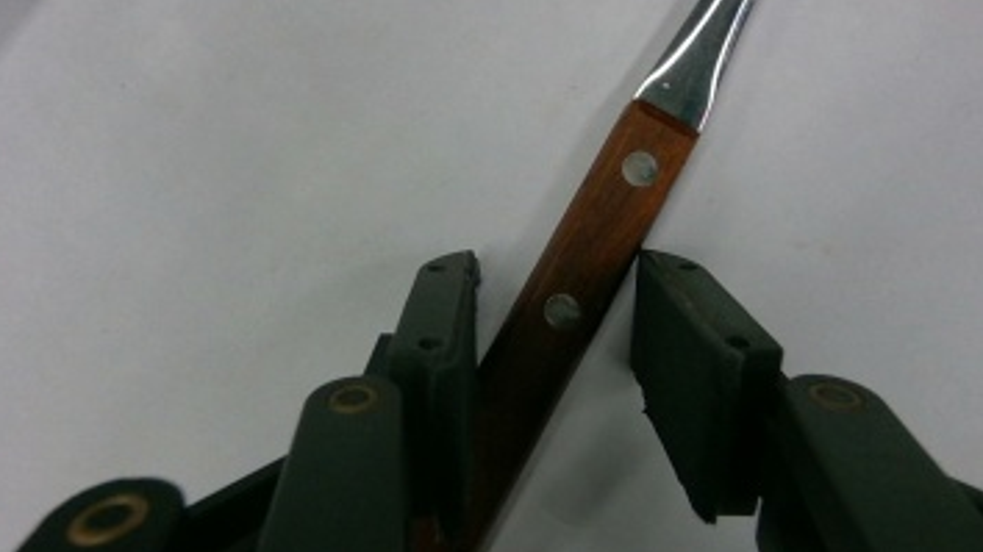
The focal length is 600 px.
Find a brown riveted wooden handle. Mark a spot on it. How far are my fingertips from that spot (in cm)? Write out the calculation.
Where the fingertips would meet: pixel (559, 298), depth ≈ 11.4 cm
Brown riveted wooden handle: pixel (531, 361), depth ≈ 10.5 cm
Ahead = object depth - fingertip depth = 10.5 - 11.4 = -0.9 cm
Right of the fingertips ≈ -0.5 cm
Down from the fingertips ≈ 1.1 cm
Total distance = √(ahead² + right² + down²) = √((-0.9)² + (-0.5)² + 1.1²) = 1.5 cm
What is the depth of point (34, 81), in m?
0.113
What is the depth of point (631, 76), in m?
0.108
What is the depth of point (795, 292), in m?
0.108
